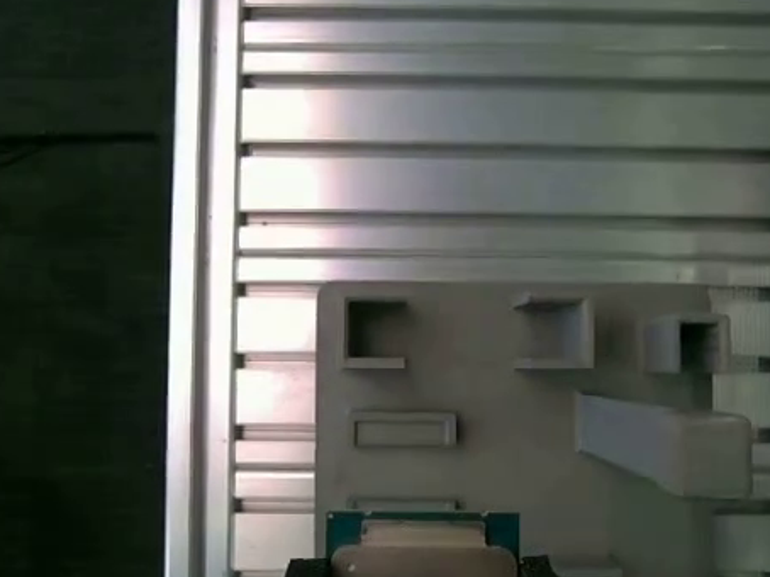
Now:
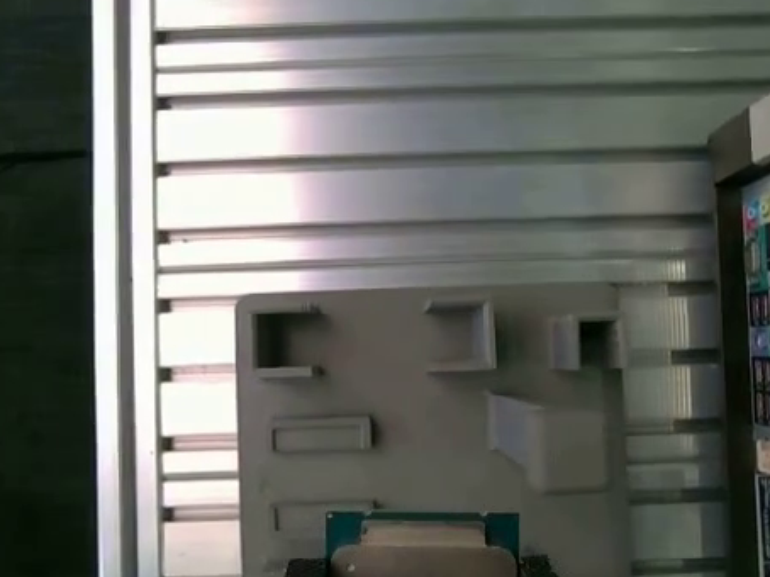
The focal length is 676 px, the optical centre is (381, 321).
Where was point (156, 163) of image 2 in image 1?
[239, 143]
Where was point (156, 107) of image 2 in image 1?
[241, 85]
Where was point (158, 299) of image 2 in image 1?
[237, 282]
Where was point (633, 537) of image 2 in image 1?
[716, 547]
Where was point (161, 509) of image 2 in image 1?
[232, 500]
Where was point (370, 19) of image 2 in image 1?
[464, 4]
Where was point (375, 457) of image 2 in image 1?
[458, 455]
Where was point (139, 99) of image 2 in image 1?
[225, 76]
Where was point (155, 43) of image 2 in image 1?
[242, 19]
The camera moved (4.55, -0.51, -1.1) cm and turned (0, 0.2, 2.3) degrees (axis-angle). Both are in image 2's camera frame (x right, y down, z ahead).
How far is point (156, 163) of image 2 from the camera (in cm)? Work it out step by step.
In image 1: (239, 143)
Lens distortion: small
With the camera's turn undone = (239, 143) rotated by (0, -0.2, -2.3) degrees = (229, 149)
Disparity in x = 229 - 156 = 73 px
Pixels from centre = 229 - 381 = -152 px
Depth = (focal length * move right - pixels from centre * move ahead) / disparity = (676 * 4.55 - (-152) * (-1.1)) / 73 = (3075.8 - 167.2) / 73 = 2908.6 / 73 = 39.8 cm
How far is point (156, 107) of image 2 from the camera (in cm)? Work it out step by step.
In image 1: (241, 85)
Lens distortion: small
With the camera's turn undone = (241, 85) rotated by (0, -0.2, -2.3) degrees = (229, 91)
Disparity in x = 229 - 156 = 73 px
Pixels from centre = 229 - 381 = -152 px
Depth = (focal length * move right - pixels from centre * move ahead) / disparity = (676 * 4.55 - (-152) * (-1.1)) / 73 = (3075.8 - 167.2) / 73 = 2908.6 / 73 = 39.8 cm
